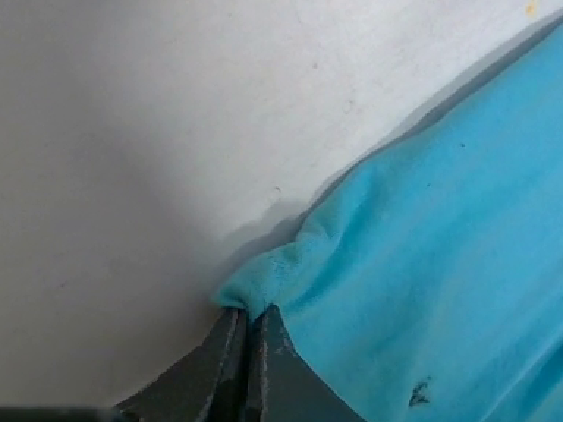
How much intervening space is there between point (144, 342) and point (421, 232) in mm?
89

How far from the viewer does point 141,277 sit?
13.1 centimetres

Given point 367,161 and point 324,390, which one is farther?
point 367,161

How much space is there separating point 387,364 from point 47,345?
0.107m

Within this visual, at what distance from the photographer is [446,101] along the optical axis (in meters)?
0.174

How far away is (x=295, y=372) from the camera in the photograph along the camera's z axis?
9.5 centimetres

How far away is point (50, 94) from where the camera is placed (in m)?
0.110

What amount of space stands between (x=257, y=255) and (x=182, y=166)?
1.29 inches

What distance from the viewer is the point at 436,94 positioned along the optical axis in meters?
0.170

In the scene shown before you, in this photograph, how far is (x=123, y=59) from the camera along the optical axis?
117 mm

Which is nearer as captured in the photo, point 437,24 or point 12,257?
point 12,257

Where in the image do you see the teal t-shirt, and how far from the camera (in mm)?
[513, 243], 208 mm

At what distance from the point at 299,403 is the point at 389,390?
11.4 centimetres

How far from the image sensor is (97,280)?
0.125 m

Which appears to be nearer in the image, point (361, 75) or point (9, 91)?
point (9, 91)

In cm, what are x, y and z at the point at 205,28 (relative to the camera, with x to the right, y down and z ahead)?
(-1.6, -3.9, 12.5)

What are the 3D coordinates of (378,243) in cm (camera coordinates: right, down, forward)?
(2.8, 1.0, 16.6)

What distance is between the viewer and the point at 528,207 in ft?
0.675
